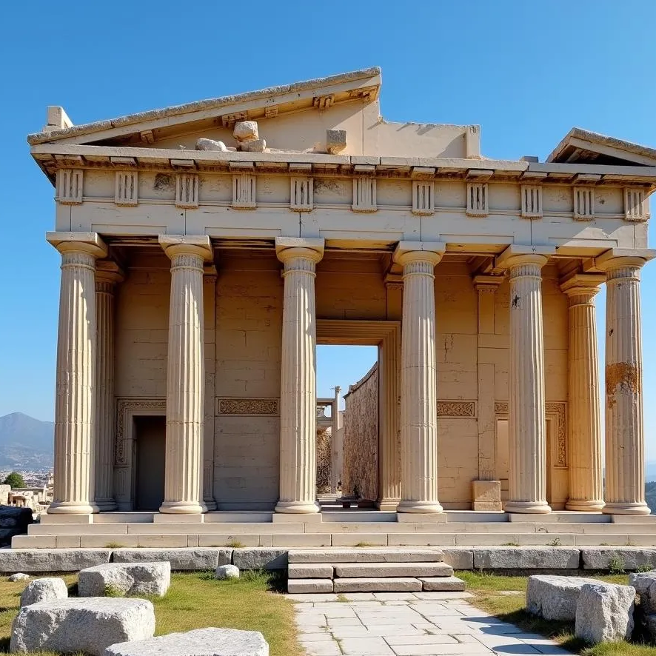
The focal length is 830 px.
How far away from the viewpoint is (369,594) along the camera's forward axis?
45.2 feet

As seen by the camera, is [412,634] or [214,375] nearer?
[412,634]

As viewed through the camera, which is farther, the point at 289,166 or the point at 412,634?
the point at 289,166

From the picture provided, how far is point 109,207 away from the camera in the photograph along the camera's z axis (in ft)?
59.2

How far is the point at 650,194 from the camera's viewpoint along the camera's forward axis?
1913cm

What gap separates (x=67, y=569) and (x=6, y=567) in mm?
1156

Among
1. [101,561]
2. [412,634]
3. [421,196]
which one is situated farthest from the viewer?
[421,196]

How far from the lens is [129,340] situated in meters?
21.0

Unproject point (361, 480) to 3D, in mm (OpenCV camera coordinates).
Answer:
(1244, 5633, 30526)

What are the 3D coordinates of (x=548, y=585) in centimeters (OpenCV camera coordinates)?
(282, 330, 1056)

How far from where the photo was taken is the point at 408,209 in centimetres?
1858

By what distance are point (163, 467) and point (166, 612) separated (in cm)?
1083

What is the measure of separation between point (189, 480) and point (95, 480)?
3.27 m

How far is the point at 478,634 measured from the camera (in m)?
10.1

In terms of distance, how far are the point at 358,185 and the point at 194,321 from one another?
186 inches

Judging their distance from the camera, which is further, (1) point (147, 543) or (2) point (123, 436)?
(2) point (123, 436)

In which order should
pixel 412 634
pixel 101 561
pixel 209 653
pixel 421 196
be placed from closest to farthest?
pixel 209 653 < pixel 412 634 < pixel 101 561 < pixel 421 196

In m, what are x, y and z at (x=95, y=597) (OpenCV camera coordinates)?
(-2.58, 3.01, 9.30)

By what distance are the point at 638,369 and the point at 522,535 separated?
4.69 m

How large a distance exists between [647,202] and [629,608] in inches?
484

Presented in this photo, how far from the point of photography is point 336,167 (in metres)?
18.2

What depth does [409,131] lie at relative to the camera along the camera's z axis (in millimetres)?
19448

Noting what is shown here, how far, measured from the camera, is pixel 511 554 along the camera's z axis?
53.1ft
